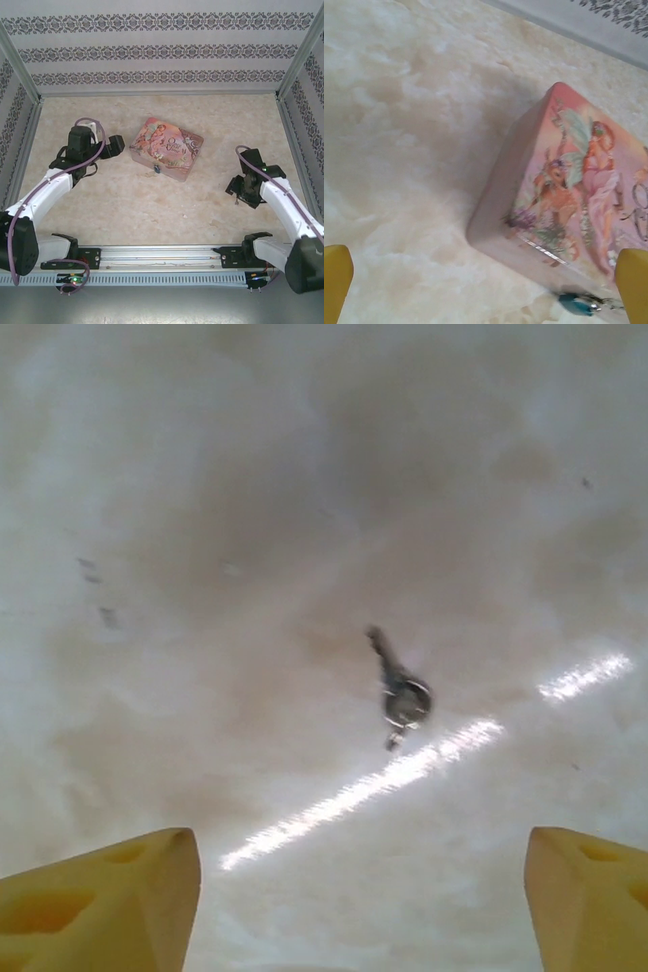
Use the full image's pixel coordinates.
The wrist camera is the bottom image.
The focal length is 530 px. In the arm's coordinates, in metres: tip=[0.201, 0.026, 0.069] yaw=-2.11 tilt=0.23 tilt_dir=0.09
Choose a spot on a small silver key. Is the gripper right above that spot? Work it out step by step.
Small silver key: pixel (400, 691)
Going straight down, the gripper lands at: (390, 720)
Gap right in the picture: about 0.003 m
Gap up in the picture: about 0.009 m
Picture right, in the arm's axes = (cos(yaw), sin(yaw)) = (cos(-2.11), sin(-2.11)) = (-0.513, -0.858)
Picture up, in the arm's axes = (-sin(yaw), cos(yaw)) = (0.858, -0.513)
Move = gap right * picture right + gap up * picture up = 0.003 * (-0.513, -0.858) + 0.009 * (0.858, -0.513) = (0.006, -0.007) m
New position = tip + move = (0.201, 0.026) + (0.006, -0.007) = (0.207, 0.019) m
Length of the move = sqrt(0.006^2 + (-0.007)^2) = 0.009 m
Lined up (within 0.02 m)? 0.009 < 0.02, so yes
